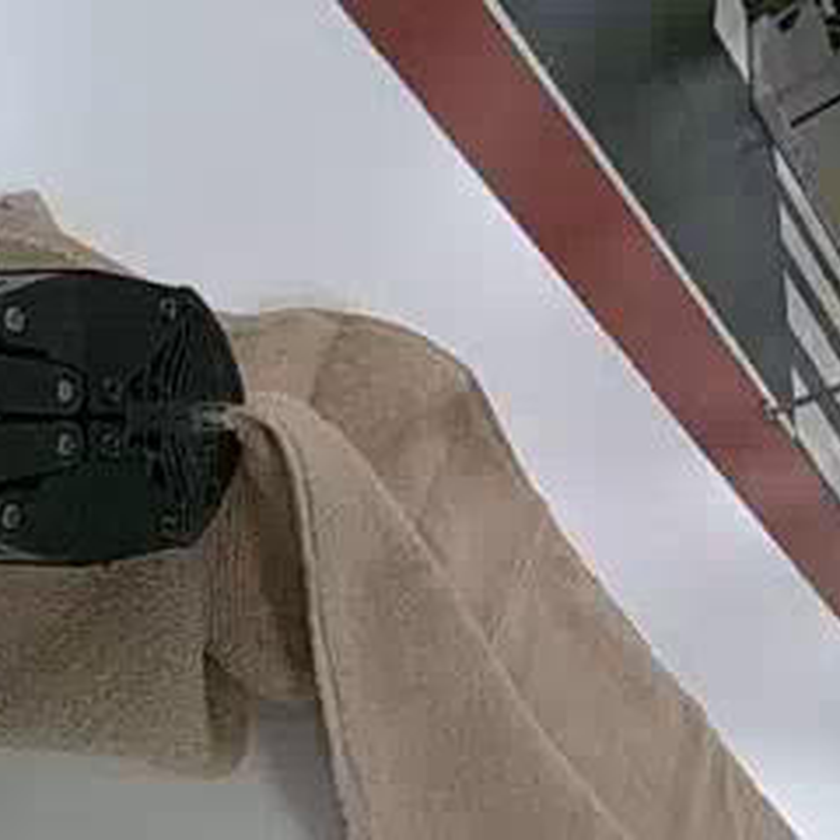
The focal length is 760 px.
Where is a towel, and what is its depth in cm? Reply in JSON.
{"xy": [379, 600], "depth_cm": 29.7}
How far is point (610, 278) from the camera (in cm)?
274.2
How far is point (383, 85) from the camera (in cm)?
48.7
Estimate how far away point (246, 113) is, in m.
0.381
